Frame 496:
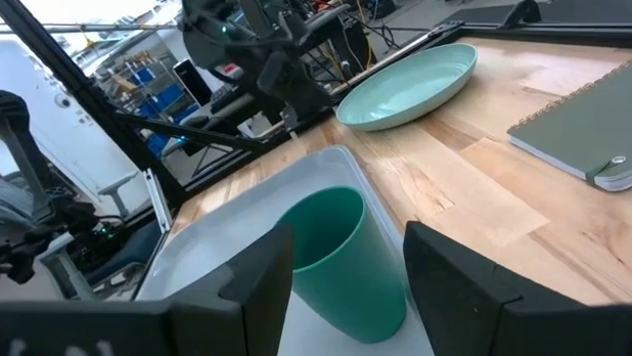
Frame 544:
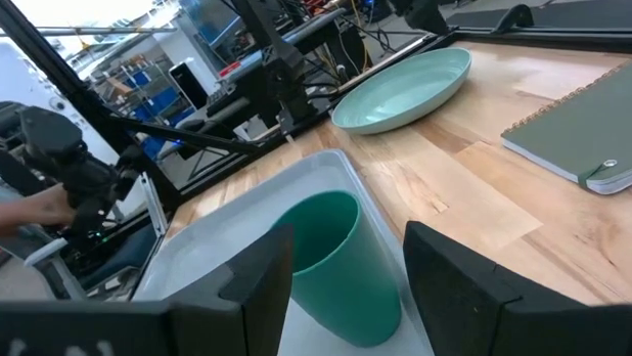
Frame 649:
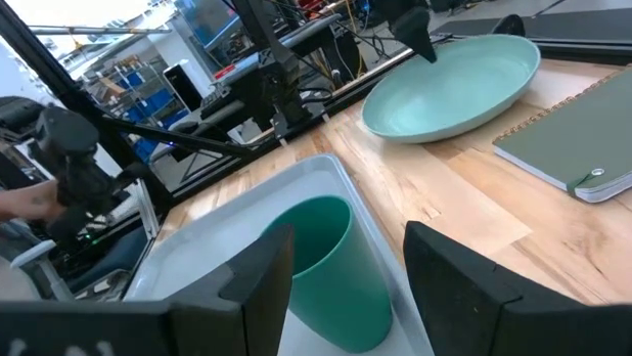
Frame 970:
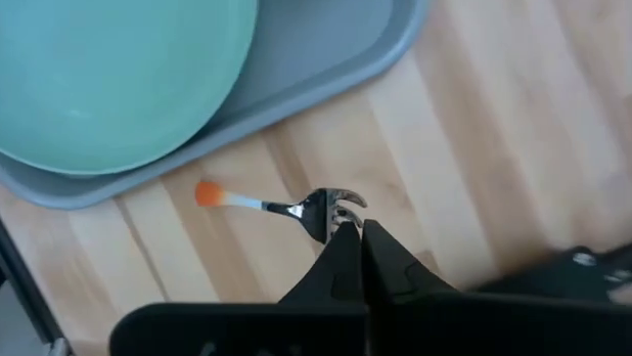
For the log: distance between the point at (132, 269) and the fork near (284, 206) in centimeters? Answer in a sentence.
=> The fork near (284, 206) lies at a distance from the point at (132, 269) of about 15.4 centimetres.
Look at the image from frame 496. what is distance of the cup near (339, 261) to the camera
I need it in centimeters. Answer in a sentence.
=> The cup near (339, 261) has a depth from the camera of 20.1 centimetres.
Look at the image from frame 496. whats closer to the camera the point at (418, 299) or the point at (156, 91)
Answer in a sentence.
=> Of the two, the point at (418, 299) and the point at (156, 91), the one nearest the camera is the point at (418, 299).
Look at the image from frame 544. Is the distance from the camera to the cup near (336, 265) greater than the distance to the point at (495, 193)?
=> no
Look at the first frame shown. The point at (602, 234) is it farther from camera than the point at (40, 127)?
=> no
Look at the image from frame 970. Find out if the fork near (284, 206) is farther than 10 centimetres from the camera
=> yes
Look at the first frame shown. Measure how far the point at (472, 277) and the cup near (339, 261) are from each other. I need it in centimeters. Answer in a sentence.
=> Taking depth into account, the point at (472, 277) and the cup near (339, 261) are 14.0 centimetres apart.
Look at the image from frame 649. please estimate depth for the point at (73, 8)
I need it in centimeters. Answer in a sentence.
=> The point at (73, 8) lies at roughly 397.9 centimetres from the camera.
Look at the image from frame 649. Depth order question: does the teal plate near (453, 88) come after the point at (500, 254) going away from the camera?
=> yes
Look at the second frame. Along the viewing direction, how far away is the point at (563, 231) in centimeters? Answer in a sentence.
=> The depth of the point at (563, 231) is 24.5 centimetres.
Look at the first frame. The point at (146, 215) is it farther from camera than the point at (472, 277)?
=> yes
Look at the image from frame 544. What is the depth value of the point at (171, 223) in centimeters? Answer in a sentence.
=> The point at (171, 223) is at a depth of 73.4 centimetres.
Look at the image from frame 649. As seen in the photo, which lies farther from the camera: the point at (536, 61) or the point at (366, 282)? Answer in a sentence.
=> As for the point at (536, 61) and the point at (366, 282), the farther away is the point at (536, 61).
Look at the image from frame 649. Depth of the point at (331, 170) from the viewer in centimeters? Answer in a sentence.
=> The point at (331, 170) has a depth from the camera of 51.7 centimetres.
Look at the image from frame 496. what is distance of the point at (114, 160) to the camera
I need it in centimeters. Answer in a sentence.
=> The point at (114, 160) sits 381.9 centimetres from the camera.
